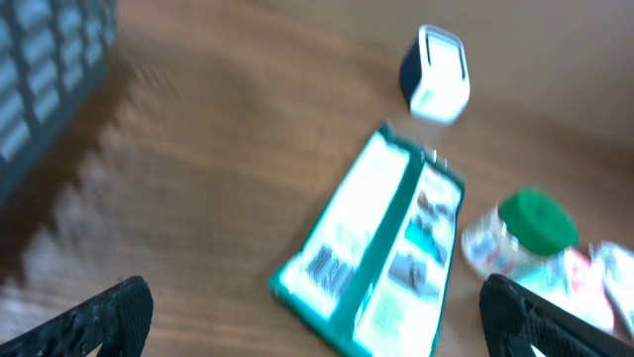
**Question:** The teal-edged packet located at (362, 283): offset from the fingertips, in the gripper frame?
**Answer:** Move the gripper 0.036 m to the right, 0.119 m down and 0.128 m forward.

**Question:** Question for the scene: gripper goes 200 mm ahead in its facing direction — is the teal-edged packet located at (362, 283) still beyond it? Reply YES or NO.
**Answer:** NO.

